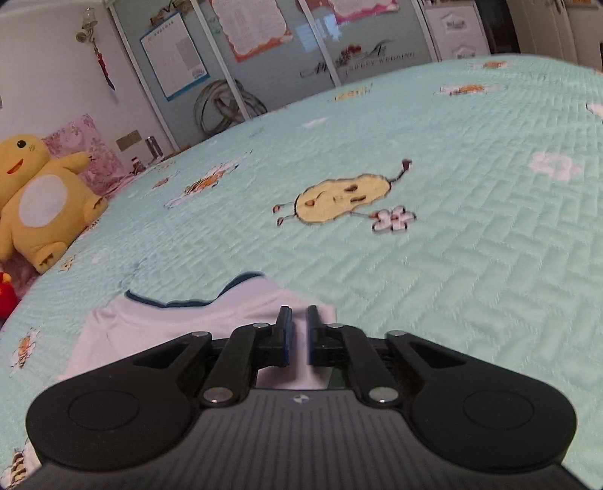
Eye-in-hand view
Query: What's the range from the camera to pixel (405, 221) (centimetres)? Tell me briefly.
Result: Somewhere near 18.5 cm.
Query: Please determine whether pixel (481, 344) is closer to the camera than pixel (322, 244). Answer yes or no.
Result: Yes
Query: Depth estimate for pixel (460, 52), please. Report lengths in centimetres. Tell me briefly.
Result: 124.6 cm.
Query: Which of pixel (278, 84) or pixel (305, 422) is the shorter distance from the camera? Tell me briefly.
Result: Pixel (305, 422) is closer to the camera.
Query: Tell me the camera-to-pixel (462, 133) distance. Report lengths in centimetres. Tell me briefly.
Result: 25.6 cm, roughly.
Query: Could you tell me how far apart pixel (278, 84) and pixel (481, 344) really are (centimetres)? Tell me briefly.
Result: 193.7 cm
